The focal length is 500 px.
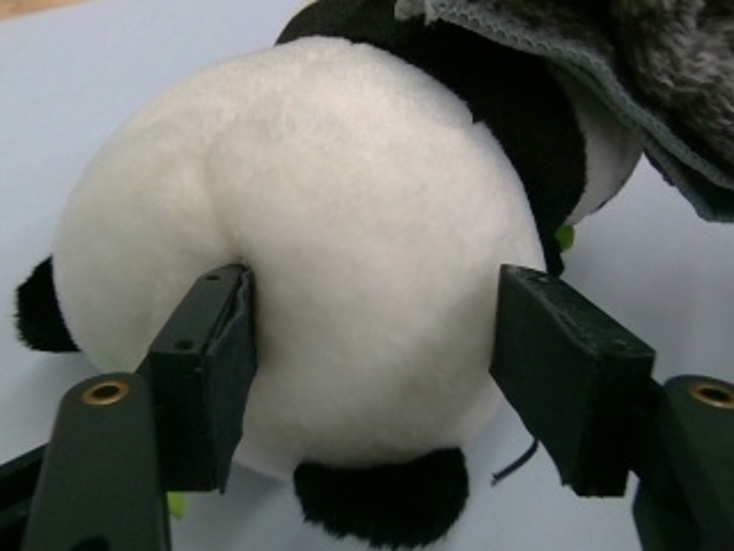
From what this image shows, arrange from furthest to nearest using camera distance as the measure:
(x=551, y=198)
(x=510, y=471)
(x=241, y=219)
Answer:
(x=510, y=471)
(x=551, y=198)
(x=241, y=219)

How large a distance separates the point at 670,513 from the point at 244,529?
0.420 feet

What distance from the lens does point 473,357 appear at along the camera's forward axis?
0.11 metres

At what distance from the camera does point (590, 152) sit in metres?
0.16

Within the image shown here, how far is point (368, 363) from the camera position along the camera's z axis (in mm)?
113

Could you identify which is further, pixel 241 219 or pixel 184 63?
pixel 184 63

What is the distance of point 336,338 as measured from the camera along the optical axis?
11.2cm

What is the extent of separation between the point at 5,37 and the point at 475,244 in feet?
1.00

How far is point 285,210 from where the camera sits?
0.10 meters

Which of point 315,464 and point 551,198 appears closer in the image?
point 315,464

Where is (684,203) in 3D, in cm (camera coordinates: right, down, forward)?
(22.0, -5.0, 36.1)

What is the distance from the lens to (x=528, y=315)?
0.09 meters

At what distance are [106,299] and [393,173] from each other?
0.231 ft

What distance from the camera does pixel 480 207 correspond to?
12.2 cm

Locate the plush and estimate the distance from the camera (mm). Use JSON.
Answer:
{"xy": [306, 265], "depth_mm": 108}

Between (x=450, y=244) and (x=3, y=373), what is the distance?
15.4 centimetres

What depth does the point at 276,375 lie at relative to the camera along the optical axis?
0.383 ft

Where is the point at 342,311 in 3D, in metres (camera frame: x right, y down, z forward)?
(-0.006, 0.008, 0.111)
